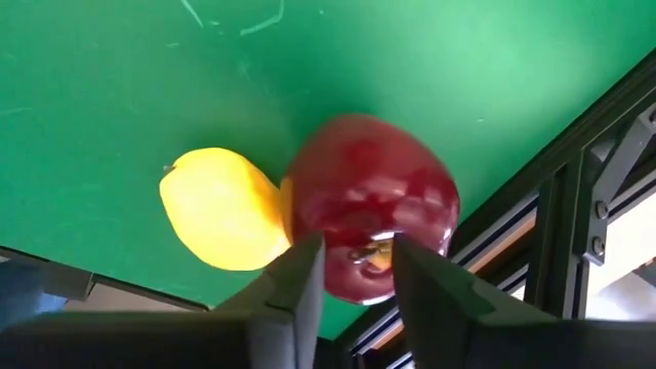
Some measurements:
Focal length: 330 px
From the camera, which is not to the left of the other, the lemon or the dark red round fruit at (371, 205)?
the dark red round fruit
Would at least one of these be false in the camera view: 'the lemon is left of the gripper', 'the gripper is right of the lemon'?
no
